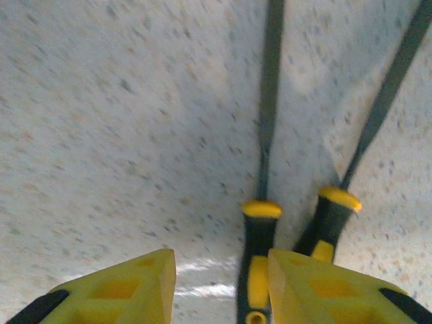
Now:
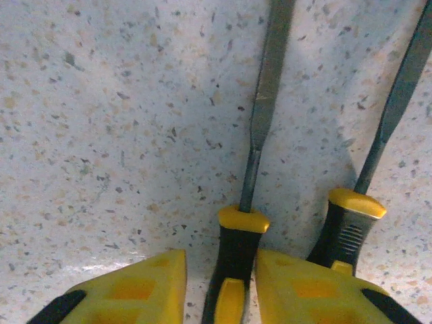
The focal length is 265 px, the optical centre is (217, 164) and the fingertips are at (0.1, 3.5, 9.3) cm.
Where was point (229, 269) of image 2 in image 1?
[254, 249]
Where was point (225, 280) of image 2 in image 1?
[252, 257]
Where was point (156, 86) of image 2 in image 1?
[190, 105]
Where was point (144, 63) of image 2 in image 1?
[181, 88]
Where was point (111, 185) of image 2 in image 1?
[152, 183]
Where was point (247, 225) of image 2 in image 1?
[265, 213]
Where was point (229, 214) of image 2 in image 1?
[250, 205]
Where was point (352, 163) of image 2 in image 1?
[341, 163]
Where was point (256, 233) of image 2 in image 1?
[273, 220]
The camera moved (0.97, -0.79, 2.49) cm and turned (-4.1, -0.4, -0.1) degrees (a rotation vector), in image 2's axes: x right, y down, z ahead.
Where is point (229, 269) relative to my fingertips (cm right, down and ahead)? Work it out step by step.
In image 1: (254, 249)
Lens distortion: small
Corrected for the turn = (254, 249) rotated by (4.1, 0.4, 0.1) degrees = (255, 229)
Shift in y = 229 - 269 = -40 px
Pixels from centre = 229 - 164 = 65 px
Depth = (focal length · move down - pixels from centre · move ahead) / shift = (265 · (-0.79) - 65 · 2.49) / (-40) = (-209.35 - 161.85) / (-40) = -371.2 / (-40) = 9.3 cm
Right of the camera = (x - centre x) · depth / focal length = (229 - 217) · 9.3 / 265 = 0.4 cm
Down from the camera = (y - centre y) · depth / focal length = (269 - 164) · 9.3 / 265 = 3.7 cm
Offset = (right, down, depth) - fingertips = (0.4, 3.7, 9.3) - (0.1, 3.5, 9.3) = (0.3, 0.2, 0.0) cm
If I closed now, would that point be between the fingertips? yes
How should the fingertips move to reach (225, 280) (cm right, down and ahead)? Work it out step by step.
In image 1: (252, 257)
Lens distortion: small
Corrected for the turn = (252, 257) rotated by (4.1, 0.4, 0.1) degrees = (253, 236)
Shift in y = 236 - 280 = -44 px
Pixels from centre = 236 - 164 = 72 px
Depth = (focal length · move down - pixels from centre · move ahead) / shift = (265 · (-0.79) - 72 · 2.49) / (-44) = (-209.35 - 179.28) / (-44) = -388.63 / (-44) = 8.8 cm
Right of the camera = (x - centre x) · depth / focal length = (225 - 217) · 8.8 / 265 = 0.3 cm
Down from the camera = (y - centre y) · depth / focal length = (280 - 164) · 8.8 / 265 = 3.9 cm
Offset = (right, down, depth) - fingertips = (0.3, 3.9, 8.8) - (0.1, 3.5, 9.3) = (0.2, 0.4, -0.5) cm
If I closed now, would that point be between the fingertips? yes
